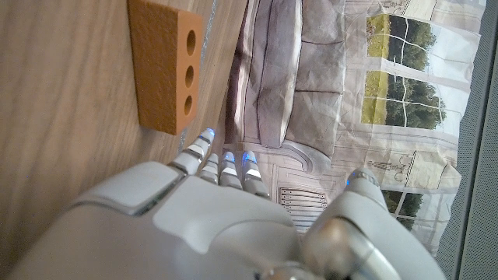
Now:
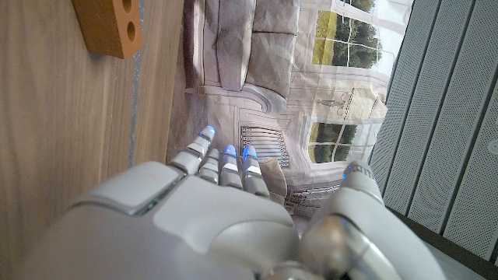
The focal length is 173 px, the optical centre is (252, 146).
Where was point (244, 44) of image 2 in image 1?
[286, 102]
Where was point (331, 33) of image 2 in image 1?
[382, 92]
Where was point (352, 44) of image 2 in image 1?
[408, 103]
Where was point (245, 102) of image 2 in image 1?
[285, 160]
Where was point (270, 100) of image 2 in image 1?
[311, 158]
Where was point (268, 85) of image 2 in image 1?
[309, 143]
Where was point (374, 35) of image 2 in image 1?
[434, 93]
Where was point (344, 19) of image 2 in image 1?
[396, 78]
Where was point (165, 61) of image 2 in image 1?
[209, 120]
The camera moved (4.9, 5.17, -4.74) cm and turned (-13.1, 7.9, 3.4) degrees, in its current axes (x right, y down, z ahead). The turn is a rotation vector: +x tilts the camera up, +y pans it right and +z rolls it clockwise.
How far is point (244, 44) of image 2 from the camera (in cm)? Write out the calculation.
In image 1: (286, 102)
Lens distortion: small, but non-square pixels can throw off triangulation
Depth ~ 58.0 cm
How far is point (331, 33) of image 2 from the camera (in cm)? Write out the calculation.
In image 1: (382, 92)
Lens distortion: small, but non-square pixels can throw off triangulation
Depth ~ 57.2 cm
